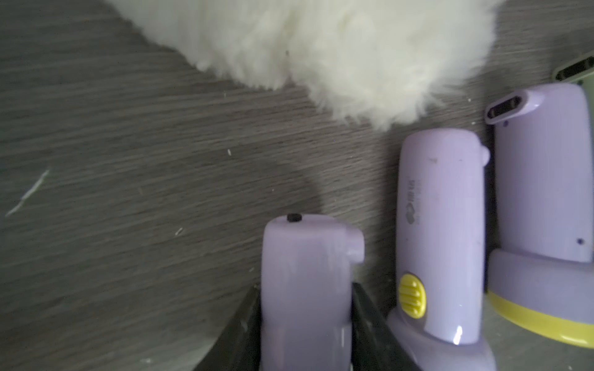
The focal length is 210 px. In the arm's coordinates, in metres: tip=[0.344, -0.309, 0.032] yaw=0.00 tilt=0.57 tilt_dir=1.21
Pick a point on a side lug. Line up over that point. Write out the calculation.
Side lug: at (355, 248)
Going straight down, the gripper lands at: (302, 295)
Error right in the picture ≈ 0.015 m
Error up in the picture ≈ 0.025 m
Picture right, in the arm's axes = (cos(yaw), sin(yaw)) = (cos(0.00), sin(0.00)) = (1.000, 0.000)
Picture up, in the arm's axes = (-sin(yaw), cos(yaw)) = (0.000, 1.000)
Move = error right × picture right + error up × picture up = 0.015 × (1.000, 0.000) + 0.025 × (0.000, 1.000) = (0.015, 0.025) m
Target = tip + move = (0.344, -0.309) + (0.015, 0.025) = (0.359, -0.284) m
Distance to move = √(0.015² + 0.025²) = 0.029 m
Already lined up (within 0.02 m)? 0.029 ≥ 0.02, so no
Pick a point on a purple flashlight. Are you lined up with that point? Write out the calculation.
Purple flashlight: at (305, 257)
Going straight down, the gripper lands at: (302, 295)
Error right in the picture ≈ -0.004 m
Error up in the picture ≈ 0.024 m
Picture right, in the arm's axes = (cos(yaw), sin(yaw)) = (cos(0.00), sin(0.00)) = (1.000, 0.000)
Picture up, in the arm's axes = (-sin(yaw), cos(yaw)) = (0.000, 1.000)
Move = error right × picture right + error up × picture up = -0.004 × (1.000, 0.000) + 0.024 × (0.000, 1.000) = (-0.004, 0.024) m
Target = tip + move = (0.344, -0.309) + (-0.004, 0.024) = (0.340, -0.285) m
Distance to move = √((-0.004)² + 0.024²) = 0.024 m
Lined up (within 0.02 m)? 0.024 ≥ 0.02, so no
